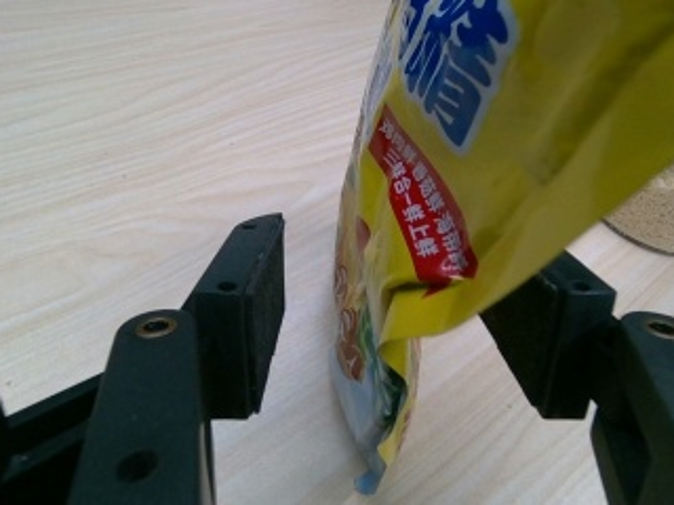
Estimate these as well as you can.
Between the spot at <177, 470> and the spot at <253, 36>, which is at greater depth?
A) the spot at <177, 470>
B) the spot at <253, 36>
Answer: B
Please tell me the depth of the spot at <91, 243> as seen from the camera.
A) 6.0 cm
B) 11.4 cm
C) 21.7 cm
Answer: C
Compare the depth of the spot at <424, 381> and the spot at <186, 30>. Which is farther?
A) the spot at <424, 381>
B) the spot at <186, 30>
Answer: B
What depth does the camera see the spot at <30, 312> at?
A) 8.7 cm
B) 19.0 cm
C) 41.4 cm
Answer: B
